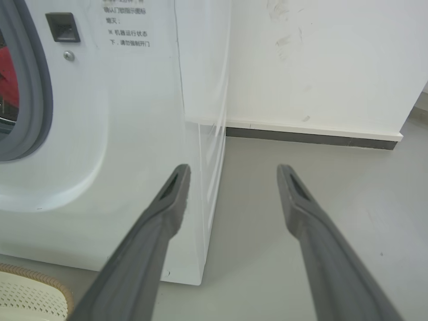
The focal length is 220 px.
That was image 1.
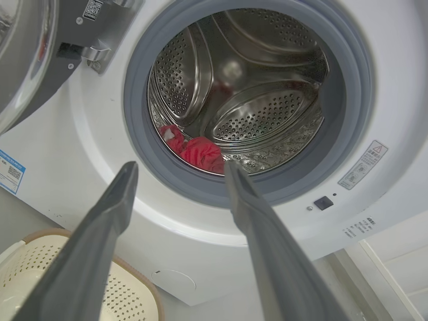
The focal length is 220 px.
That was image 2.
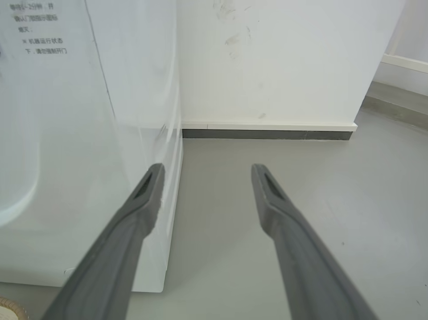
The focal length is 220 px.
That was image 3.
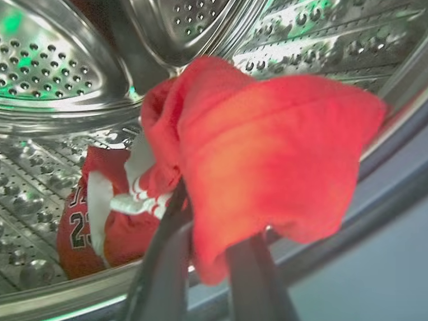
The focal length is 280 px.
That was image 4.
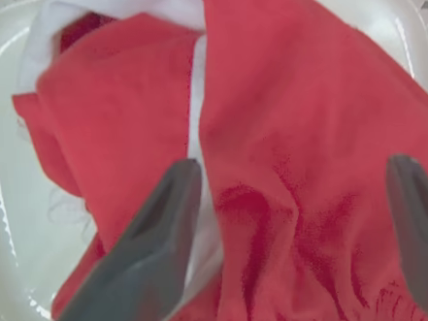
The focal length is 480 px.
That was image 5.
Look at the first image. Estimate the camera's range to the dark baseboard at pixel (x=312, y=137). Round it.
Around 86 centimetres.

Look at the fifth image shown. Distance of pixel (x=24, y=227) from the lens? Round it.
Around 27 centimetres.

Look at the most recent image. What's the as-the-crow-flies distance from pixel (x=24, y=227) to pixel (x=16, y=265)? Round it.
Around 2 centimetres.

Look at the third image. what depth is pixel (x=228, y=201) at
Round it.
Around 67 centimetres.

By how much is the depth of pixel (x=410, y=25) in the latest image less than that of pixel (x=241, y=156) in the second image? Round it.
51 centimetres.

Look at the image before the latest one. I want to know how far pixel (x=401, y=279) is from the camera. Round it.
Around 12 centimetres.

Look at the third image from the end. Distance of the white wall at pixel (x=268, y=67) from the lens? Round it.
Around 74 centimetres.

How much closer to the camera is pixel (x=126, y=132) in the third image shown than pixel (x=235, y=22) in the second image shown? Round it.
36 centimetres.

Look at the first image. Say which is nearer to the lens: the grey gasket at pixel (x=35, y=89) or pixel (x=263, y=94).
The grey gasket at pixel (x=35, y=89).

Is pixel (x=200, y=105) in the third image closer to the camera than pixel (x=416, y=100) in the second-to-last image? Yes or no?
No.

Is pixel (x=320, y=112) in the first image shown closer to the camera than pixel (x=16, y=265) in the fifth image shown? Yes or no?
No.

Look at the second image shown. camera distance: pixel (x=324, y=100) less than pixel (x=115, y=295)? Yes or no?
Yes.

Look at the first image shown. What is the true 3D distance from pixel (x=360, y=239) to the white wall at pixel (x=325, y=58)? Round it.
Around 56 centimetres.

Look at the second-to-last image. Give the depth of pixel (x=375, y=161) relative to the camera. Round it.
Around 15 centimetres.

